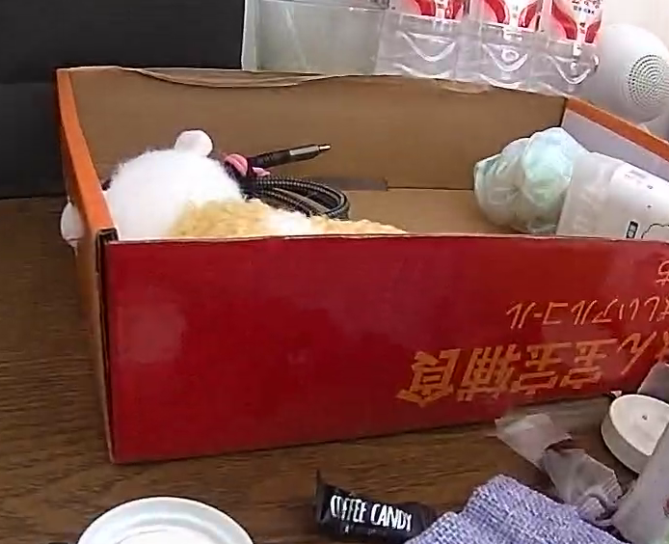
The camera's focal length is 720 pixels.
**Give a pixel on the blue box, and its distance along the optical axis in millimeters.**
Not in frame.

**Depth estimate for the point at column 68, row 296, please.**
About 270mm.

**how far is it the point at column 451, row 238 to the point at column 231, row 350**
About 65mm.

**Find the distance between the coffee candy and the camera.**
About 180mm.

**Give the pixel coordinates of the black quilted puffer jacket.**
Black quilted puffer jacket not visible.

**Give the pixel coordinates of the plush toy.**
column 200, row 187

